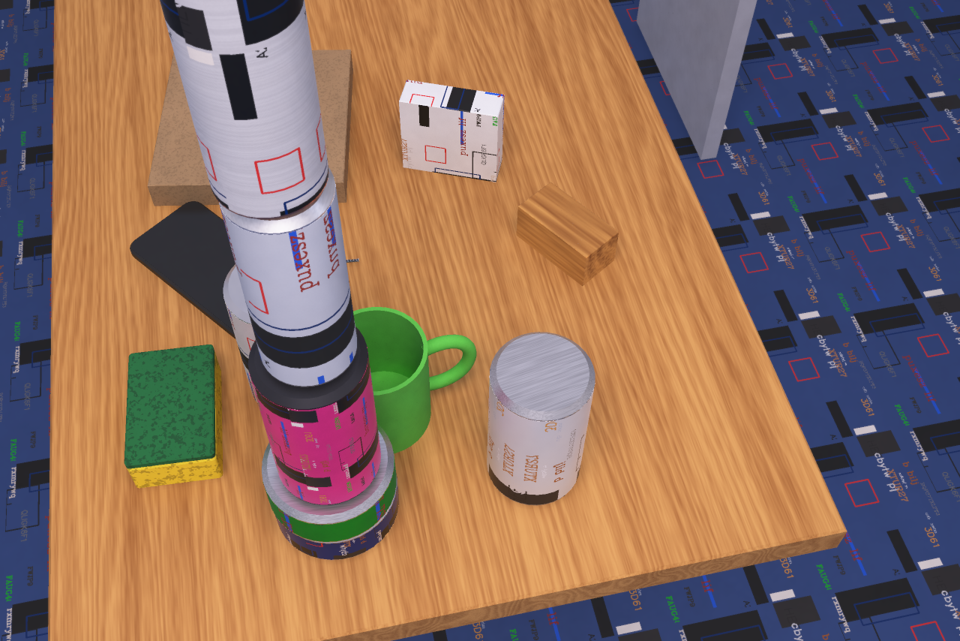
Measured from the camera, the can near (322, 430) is 610mm away.
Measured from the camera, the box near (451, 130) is 903mm away.
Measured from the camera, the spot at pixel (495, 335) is 850mm away.
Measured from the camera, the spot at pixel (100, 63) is 1027mm away.
